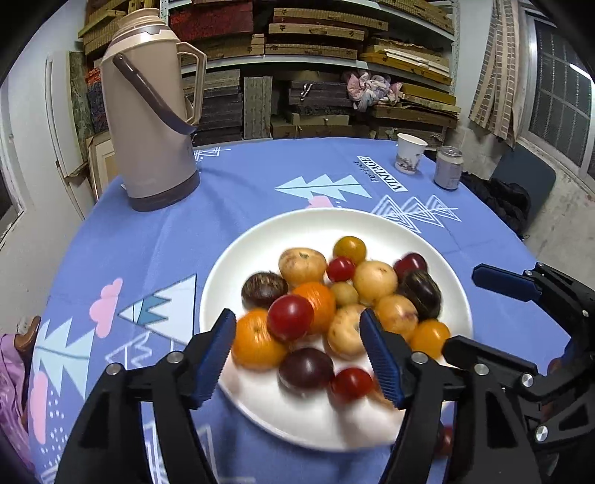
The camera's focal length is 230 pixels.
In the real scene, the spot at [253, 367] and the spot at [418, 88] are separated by 1662 mm, point to point.
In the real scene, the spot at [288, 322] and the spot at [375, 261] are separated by 112 mm, point to point.
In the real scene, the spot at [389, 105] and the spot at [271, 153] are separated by 1081 mm, point to point.
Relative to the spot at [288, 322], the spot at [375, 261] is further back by 68 mm.
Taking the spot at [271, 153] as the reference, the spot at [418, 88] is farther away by 538 mm.
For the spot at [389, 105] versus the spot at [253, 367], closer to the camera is the spot at [253, 367].
